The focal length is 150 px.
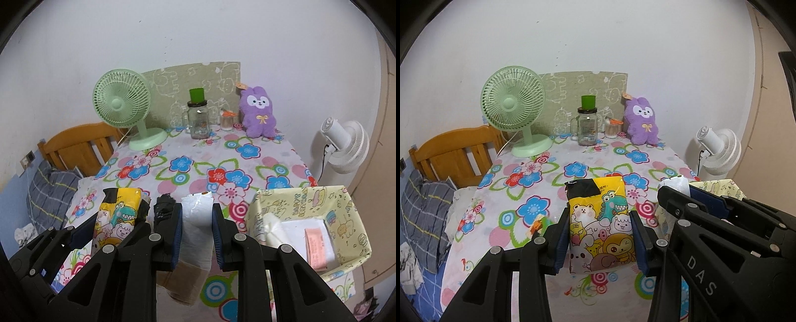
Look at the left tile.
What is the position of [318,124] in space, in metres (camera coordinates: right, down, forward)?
(0.657, -0.244, 0.597)

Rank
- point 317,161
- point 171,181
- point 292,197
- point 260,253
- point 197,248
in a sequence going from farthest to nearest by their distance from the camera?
point 317,161 → point 171,181 → point 292,197 → point 197,248 → point 260,253

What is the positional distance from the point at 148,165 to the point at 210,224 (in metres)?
0.405

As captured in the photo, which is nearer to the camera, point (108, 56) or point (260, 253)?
point (260, 253)

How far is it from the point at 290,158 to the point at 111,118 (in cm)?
60.2

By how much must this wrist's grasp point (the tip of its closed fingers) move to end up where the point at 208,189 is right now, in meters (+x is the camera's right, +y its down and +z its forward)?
(0.026, 0.011, 0.237)

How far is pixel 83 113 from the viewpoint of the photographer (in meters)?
0.635

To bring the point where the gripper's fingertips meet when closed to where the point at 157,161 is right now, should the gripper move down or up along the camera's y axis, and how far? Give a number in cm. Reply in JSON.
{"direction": "up", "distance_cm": 6.4}

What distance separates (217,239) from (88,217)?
40.4cm

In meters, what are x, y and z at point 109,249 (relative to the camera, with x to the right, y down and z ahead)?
(-0.046, 0.042, 0.063)

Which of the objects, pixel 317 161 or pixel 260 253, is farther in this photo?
pixel 317 161

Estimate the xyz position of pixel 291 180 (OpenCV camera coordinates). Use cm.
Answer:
(25.3, 2.8, 34.9)

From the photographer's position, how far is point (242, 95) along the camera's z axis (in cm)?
53.8

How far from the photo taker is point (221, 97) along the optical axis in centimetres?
59.5

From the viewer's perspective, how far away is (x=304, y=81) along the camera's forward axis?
481 mm

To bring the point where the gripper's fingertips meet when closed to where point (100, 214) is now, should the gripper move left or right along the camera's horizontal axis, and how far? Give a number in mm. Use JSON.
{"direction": "left", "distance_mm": 91}

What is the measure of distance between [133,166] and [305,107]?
79.8 cm

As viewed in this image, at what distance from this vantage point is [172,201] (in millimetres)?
303

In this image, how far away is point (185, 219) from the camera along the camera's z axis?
113mm

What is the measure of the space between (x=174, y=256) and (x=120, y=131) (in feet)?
2.412

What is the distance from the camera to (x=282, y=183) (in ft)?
1.136

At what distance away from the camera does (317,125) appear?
0.601 meters

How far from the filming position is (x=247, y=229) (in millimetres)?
268

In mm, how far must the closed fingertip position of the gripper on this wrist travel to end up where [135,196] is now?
56

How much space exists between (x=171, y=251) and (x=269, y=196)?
0.190 m

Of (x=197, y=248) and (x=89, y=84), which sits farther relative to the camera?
(x=89, y=84)

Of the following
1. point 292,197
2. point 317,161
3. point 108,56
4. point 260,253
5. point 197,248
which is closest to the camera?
point 260,253
